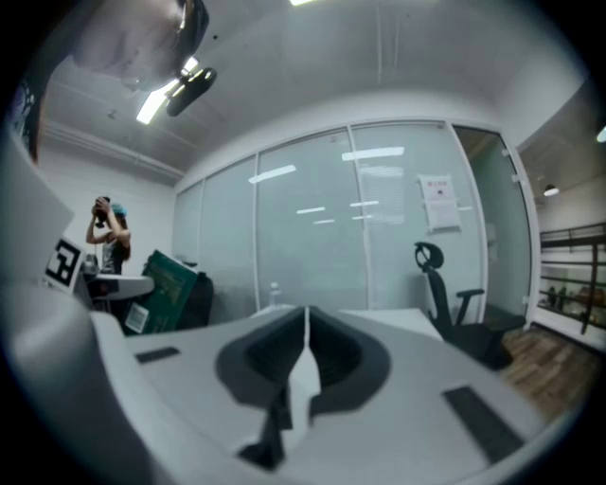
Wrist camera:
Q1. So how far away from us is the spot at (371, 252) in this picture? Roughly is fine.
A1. ~108 centimeters

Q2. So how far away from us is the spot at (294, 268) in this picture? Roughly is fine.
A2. ~129 centimeters

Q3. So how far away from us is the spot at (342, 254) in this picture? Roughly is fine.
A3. ~116 centimeters

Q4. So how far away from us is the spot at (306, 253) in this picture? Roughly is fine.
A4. ~127 centimeters

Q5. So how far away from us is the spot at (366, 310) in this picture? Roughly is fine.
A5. ~105 centimeters

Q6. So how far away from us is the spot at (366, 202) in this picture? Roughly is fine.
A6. ~112 centimeters

